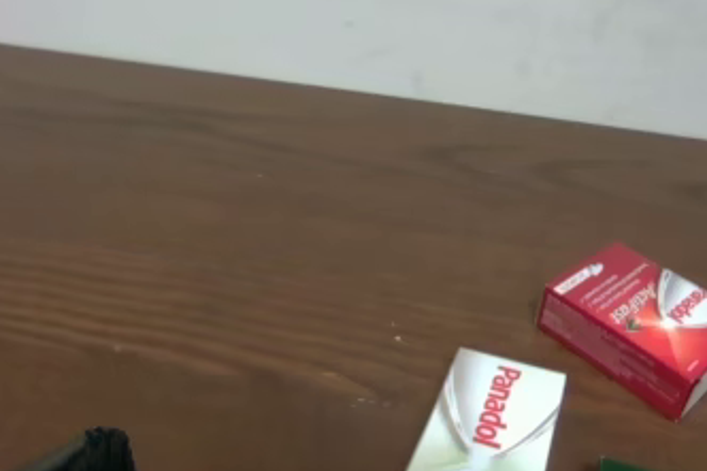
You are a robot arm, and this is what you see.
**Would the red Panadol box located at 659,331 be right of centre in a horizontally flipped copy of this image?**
no

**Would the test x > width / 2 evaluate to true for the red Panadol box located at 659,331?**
yes

